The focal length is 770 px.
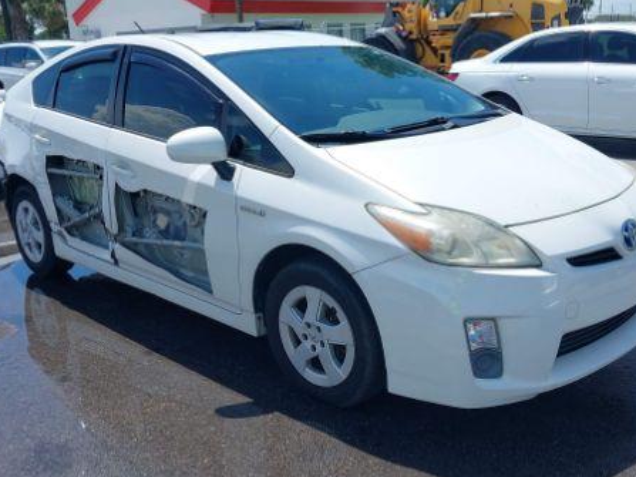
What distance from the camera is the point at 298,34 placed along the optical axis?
4.77 m

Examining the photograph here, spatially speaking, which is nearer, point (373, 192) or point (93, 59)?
point (373, 192)

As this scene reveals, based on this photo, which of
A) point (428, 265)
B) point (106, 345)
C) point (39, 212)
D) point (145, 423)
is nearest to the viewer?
point (428, 265)

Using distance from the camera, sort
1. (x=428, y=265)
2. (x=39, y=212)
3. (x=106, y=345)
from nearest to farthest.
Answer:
(x=428, y=265), (x=106, y=345), (x=39, y=212)

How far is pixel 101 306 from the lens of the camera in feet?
16.5

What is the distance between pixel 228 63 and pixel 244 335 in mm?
1530

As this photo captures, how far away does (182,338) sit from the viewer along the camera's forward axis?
442 cm

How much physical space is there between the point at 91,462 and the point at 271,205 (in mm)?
1310

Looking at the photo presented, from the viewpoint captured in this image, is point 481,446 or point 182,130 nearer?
point 481,446

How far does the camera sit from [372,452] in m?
3.16

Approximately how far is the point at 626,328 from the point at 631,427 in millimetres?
412

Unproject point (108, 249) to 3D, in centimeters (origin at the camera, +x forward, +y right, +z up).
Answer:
(457, -124, -7)

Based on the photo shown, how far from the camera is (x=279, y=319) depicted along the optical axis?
3.51 meters

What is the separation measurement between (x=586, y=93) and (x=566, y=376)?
22.4 ft

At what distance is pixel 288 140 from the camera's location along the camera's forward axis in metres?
3.48

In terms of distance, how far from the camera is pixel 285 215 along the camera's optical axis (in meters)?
3.33

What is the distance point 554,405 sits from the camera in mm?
3431

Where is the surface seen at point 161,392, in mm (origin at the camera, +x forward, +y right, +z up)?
(3794, -767, -752)

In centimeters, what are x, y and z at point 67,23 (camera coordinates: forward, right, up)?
(4780, -1555, 1335)

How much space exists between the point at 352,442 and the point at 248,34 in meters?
2.57

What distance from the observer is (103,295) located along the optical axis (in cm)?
523

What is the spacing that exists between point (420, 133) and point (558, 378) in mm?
1385

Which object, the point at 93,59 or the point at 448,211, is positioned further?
the point at 93,59
